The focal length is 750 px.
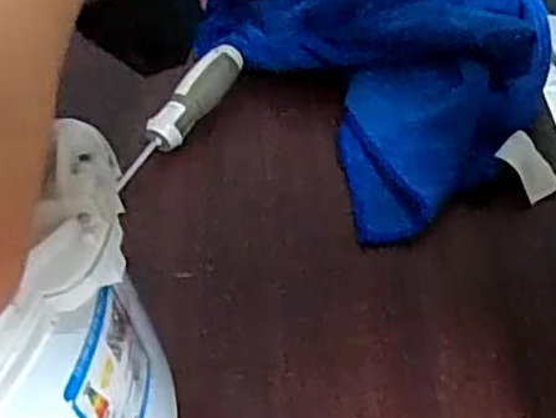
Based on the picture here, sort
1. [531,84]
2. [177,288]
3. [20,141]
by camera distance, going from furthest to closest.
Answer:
1. [531,84]
2. [177,288]
3. [20,141]

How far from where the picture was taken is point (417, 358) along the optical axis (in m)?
0.38

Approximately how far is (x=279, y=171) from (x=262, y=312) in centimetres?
10.2

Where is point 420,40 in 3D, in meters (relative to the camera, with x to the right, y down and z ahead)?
(0.092, -0.109, 0.483)

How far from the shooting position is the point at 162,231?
0.45 meters

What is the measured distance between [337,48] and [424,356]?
0.22m

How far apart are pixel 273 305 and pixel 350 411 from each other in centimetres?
7.8

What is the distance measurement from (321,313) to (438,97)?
15.7cm

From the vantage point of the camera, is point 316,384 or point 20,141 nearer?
point 20,141

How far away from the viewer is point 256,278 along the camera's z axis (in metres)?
0.43

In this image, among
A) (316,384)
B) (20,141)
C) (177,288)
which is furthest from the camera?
(177,288)

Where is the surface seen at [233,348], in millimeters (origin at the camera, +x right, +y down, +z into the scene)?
(-23, 73, 397)

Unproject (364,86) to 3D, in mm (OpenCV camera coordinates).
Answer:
(56, -79, 488)

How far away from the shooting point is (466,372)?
14.72 inches

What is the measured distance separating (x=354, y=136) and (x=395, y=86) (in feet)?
0.14

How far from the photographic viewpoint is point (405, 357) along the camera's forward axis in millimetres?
385

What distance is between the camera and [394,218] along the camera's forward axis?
43.5 cm

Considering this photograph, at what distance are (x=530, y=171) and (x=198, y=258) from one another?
201 mm

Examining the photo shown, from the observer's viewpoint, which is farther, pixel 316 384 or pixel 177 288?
pixel 177 288

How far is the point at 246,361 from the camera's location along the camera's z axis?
0.39m

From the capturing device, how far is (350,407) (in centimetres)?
36.8

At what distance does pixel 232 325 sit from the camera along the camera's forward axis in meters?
0.41

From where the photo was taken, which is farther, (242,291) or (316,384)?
(242,291)
